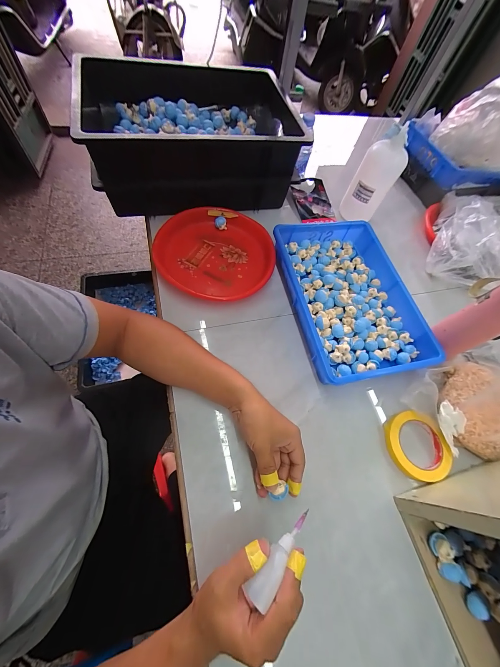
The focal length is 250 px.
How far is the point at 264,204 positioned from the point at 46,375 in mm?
563

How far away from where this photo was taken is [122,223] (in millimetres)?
1473

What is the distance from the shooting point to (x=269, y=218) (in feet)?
2.701

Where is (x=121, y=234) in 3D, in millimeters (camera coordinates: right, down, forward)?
(-732, -563, 1444)

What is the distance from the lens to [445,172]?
692 millimetres

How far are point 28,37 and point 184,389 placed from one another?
2.487 meters

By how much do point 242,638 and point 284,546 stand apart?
0.078 meters

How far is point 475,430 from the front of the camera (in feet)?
1.436

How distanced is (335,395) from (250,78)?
0.739 meters

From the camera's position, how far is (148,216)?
58.5 centimetres

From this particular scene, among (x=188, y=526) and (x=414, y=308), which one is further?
(x=414, y=308)

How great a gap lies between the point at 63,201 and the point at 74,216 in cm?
13.4

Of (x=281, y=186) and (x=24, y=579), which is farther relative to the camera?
(x=281, y=186)

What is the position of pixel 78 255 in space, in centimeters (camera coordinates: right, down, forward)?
(-90.0, -40.9, 133.0)

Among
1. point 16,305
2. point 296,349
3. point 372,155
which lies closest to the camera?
point 16,305

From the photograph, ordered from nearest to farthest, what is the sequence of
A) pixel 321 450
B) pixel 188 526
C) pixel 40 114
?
pixel 188 526
pixel 321 450
pixel 40 114

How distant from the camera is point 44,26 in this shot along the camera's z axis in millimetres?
1656

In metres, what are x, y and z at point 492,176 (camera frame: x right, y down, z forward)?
(0.707, -0.457, 0.739)

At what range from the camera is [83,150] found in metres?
1.580

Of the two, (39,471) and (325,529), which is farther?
(325,529)

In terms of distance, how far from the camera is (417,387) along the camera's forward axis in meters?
0.449

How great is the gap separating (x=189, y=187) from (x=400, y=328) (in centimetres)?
53.7

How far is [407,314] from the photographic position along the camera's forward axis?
1.740 feet
